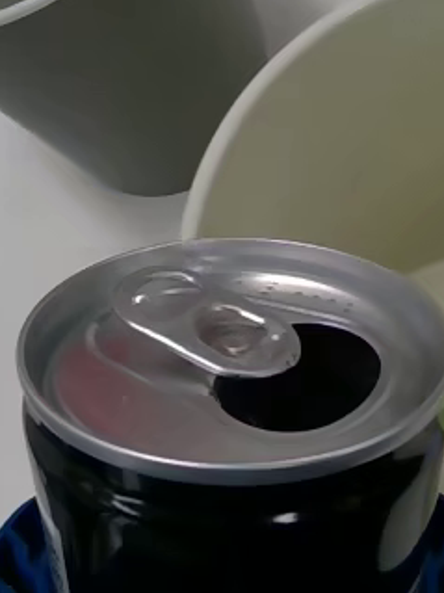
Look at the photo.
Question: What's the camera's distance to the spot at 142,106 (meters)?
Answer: 0.391 meters

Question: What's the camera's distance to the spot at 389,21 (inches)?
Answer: 9.9 inches

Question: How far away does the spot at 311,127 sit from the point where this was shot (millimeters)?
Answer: 278 millimeters

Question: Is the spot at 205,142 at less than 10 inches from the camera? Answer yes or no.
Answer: no

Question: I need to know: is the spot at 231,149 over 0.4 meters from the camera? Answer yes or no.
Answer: no

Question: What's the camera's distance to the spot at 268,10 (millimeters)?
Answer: 526 millimeters

